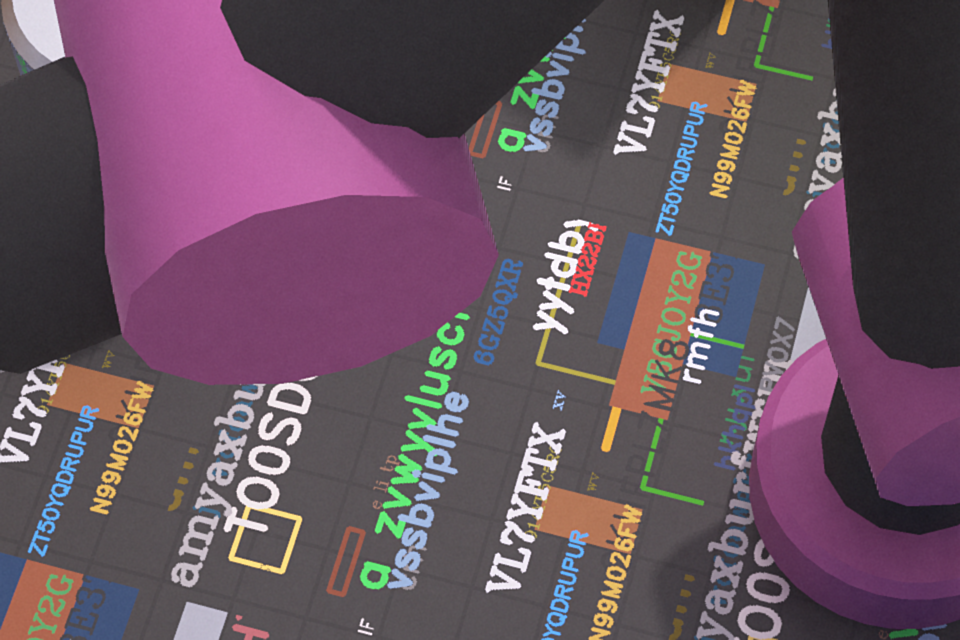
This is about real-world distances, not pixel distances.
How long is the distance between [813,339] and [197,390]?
206mm

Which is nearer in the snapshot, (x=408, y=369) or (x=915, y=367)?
(x=915, y=367)

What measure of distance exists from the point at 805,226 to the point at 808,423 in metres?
0.101

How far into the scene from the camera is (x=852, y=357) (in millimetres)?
692

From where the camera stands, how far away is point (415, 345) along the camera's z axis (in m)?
0.845

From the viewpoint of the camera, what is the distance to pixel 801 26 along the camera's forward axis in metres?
0.899

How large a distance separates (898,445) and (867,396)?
1.9 centimetres

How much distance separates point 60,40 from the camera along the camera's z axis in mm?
769

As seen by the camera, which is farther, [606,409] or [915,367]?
[606,409]

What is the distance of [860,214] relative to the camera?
616mm

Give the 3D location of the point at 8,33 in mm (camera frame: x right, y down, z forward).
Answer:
(-144, -88, 775)

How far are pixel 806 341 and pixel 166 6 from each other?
1.368 ft

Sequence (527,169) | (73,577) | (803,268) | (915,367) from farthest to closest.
(527,169) → (73,577) → (803,268) → (915,367)

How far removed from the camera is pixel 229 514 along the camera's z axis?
81.8 centimetres

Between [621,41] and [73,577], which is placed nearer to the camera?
[73,577]

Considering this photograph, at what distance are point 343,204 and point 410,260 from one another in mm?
29

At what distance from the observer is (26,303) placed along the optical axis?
0.489 metres

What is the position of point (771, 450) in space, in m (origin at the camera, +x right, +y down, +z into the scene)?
(0.091, 0.041, 0.789)

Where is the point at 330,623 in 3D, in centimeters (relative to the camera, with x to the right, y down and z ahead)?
(-4.7, 9.6, 80.2)

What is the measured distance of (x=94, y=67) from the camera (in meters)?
0.478

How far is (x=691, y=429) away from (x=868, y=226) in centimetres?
22.4

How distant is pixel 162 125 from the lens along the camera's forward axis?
459 mm

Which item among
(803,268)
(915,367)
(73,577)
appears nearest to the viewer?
(915,367)
